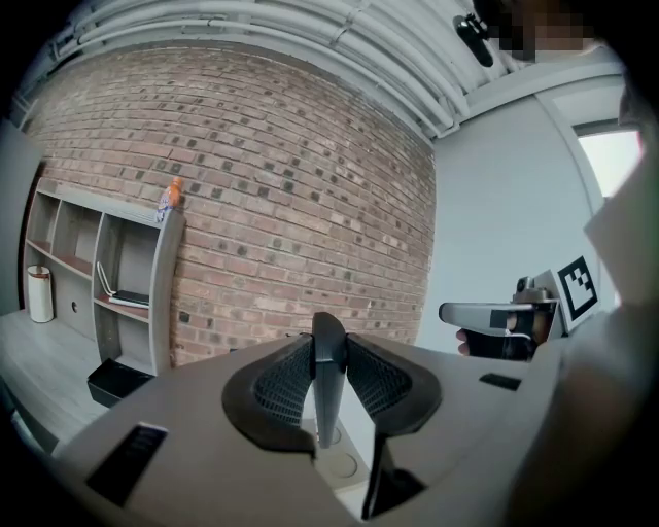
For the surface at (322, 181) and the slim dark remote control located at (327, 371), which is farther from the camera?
the surface at (322, 181)
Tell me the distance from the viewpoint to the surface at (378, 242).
78.2cm
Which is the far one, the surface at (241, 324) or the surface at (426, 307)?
the surface at (426, 307)
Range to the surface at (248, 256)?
52.4cm
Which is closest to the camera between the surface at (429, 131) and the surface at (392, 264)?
the surface at (392, 264)
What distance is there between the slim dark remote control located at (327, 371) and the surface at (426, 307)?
113.4cm
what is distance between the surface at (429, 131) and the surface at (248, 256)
173.9cm
